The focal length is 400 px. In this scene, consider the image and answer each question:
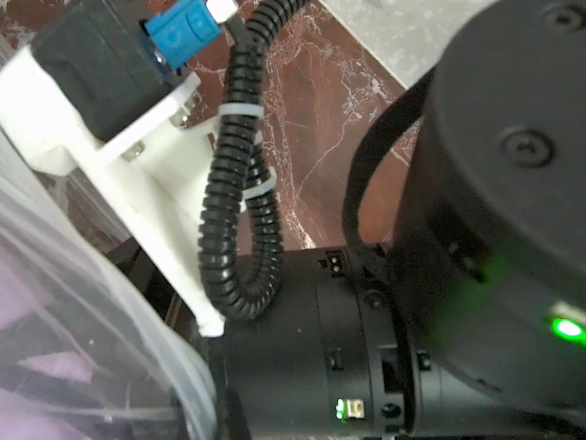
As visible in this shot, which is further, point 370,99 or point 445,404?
point 370,99

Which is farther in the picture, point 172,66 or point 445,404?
point 445,404

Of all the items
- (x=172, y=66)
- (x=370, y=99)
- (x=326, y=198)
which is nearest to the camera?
(x=172, y=66)

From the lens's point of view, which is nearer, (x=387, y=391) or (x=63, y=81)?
(x=63, y=81)

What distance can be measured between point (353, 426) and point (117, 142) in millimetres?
100

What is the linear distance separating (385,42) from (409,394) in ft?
1.340

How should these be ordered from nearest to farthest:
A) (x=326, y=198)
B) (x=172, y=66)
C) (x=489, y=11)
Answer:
(x=489, y=11), (x=172, y=66), (x=326, y=198)

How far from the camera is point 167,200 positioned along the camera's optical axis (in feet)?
0.376

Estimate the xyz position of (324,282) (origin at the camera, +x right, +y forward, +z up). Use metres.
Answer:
(0.008, 0.129, -0.017)

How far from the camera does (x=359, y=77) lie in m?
0.394

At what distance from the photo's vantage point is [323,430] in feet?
0.413

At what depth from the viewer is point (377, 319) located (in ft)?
0.406

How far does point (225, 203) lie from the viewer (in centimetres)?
10.1

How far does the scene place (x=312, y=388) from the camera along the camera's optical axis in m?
0.120

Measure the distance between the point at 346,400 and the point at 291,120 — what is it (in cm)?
25.8

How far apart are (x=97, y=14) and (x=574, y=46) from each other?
0.300ft

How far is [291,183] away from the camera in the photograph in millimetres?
338

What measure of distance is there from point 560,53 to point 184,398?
9.0 cm

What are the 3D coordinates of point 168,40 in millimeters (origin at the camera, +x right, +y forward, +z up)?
(-32, 97, 44)

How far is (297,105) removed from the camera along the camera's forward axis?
1.152ft

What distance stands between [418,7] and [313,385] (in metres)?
0.394

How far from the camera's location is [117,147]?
0.322 feet

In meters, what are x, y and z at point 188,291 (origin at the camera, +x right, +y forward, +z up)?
(-0.029, 0.109, -0.018)
